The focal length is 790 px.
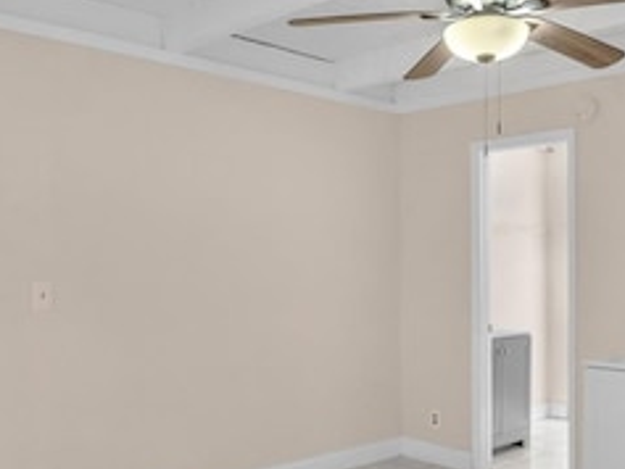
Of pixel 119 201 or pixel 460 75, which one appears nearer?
pixel 119 201

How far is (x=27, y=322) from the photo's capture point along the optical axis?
12.4 feet

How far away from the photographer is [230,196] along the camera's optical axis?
460 centimetres

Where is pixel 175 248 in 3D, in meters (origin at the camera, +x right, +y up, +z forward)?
(-0.74, -0.09, 4.34)

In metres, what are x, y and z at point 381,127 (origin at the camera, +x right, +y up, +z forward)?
(0.49, 0.72, 5.50)

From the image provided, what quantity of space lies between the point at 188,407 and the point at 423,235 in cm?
204

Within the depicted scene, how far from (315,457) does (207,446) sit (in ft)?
2.75

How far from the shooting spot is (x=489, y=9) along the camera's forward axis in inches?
106

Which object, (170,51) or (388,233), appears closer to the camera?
(170,51)

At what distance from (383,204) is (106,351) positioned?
7.41ft

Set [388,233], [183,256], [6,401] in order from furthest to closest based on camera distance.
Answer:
1. [388,233]
2. [183,256]
3. [6,401]

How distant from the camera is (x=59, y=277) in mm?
3897

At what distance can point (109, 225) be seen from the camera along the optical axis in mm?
4084

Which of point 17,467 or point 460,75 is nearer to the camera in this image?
point 17,467

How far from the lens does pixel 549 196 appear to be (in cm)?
707

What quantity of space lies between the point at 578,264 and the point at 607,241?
219 mm

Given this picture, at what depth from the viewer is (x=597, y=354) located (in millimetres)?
4362

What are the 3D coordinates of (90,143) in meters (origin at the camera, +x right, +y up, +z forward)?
(-1.09, 0.44, 4.04)

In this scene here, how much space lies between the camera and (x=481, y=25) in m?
2.65

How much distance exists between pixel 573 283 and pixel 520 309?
2.49m

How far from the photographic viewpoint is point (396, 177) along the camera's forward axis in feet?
18.3

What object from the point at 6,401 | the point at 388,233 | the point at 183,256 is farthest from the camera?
the point at 388,233

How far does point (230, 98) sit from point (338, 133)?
0.87 meters
